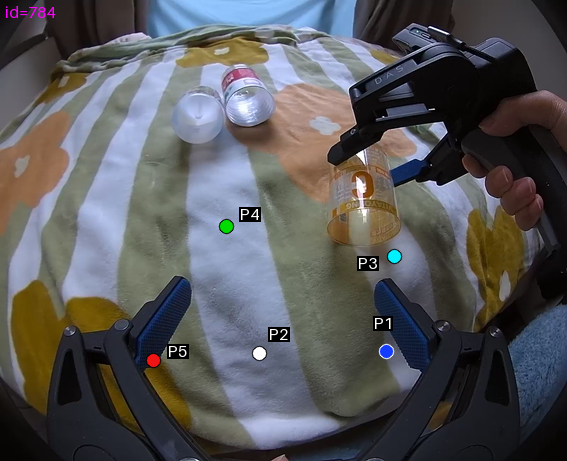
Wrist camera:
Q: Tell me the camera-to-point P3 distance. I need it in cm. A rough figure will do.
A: 18 cm
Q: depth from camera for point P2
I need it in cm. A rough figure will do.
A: 13 cm
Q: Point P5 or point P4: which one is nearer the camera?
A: Point P5
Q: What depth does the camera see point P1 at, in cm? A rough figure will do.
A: 14 cm
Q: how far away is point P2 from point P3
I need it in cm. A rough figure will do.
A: 14 cm
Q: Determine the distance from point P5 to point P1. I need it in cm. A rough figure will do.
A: 17 cm
